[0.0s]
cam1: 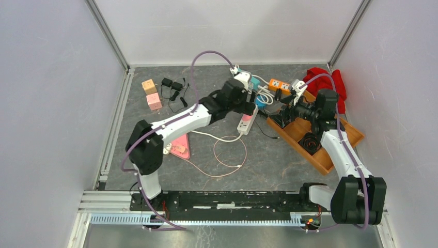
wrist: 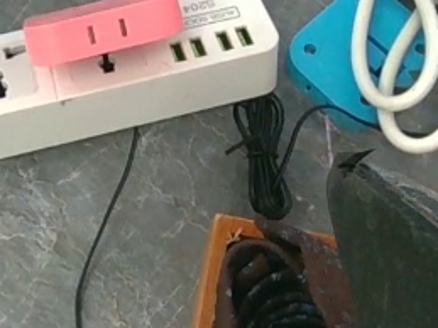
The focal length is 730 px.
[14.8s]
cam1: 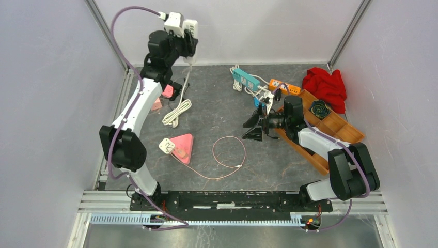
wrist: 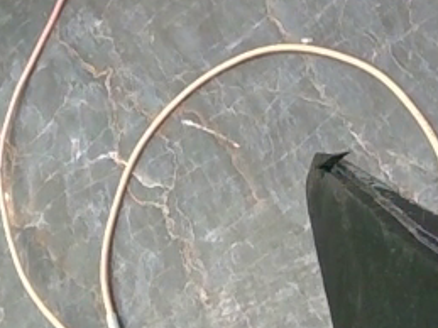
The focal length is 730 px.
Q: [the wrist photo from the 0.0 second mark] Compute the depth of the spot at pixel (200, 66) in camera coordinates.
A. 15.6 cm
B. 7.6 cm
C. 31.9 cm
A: C. 31.9 cm
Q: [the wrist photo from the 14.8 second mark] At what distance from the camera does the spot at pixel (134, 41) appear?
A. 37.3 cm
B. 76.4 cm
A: A. 37.3 cm
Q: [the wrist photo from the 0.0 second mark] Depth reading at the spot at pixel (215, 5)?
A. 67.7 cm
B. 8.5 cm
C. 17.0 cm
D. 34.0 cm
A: D. 34.0 cm
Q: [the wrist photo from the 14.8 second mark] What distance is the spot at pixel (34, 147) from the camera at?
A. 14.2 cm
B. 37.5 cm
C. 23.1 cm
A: B. 37.5 cm
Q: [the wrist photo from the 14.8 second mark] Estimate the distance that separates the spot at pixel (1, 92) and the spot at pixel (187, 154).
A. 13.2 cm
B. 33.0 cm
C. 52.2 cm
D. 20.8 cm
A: A. 13.2 cm
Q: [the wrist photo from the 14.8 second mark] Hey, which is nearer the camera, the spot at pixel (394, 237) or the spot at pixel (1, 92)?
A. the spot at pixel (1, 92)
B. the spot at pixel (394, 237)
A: B. the spot at pixel (394, 237)
